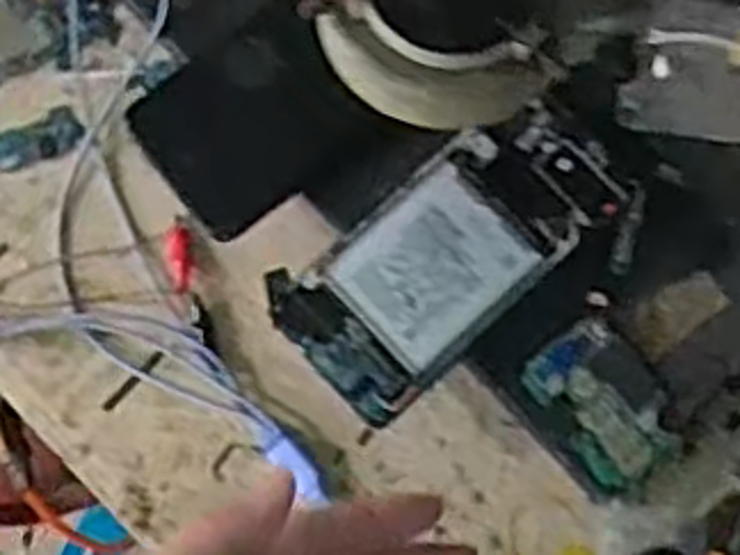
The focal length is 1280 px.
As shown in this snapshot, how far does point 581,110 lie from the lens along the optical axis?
0.568 metres

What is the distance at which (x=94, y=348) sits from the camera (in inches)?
23.18

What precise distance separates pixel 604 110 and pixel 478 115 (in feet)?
0.419

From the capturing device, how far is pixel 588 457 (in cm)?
55.4

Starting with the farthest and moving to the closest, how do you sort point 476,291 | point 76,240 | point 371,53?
point 76,240
point 476,291
point 371,53

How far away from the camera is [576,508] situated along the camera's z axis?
0.554 m

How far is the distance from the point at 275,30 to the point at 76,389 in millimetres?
186

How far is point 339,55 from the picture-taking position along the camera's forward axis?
465mm

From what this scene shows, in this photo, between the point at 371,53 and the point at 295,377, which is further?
the point at 295,377

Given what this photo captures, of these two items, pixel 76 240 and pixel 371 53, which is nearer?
pixel 371 53

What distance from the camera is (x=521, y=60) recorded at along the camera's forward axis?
1.469 ft

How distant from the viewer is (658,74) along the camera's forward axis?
592 mm

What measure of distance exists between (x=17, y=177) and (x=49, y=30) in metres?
0.073

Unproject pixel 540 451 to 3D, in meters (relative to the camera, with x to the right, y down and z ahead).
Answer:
(0.077, 0.078, 0.574)

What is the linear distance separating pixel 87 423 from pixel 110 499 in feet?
0.116

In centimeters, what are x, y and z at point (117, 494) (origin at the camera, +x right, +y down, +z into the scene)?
(-11.2, 9.7, 58.1)

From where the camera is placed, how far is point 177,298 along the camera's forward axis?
0.592m

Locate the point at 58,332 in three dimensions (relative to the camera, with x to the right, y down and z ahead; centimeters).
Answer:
(-14.3, 2.5, 59.6)

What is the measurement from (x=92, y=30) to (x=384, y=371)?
226mm

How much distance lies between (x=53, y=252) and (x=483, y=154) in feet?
0.678

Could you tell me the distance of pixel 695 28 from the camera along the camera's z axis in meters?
0.599

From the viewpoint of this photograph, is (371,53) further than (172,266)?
No

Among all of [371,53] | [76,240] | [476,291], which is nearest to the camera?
[371,53]
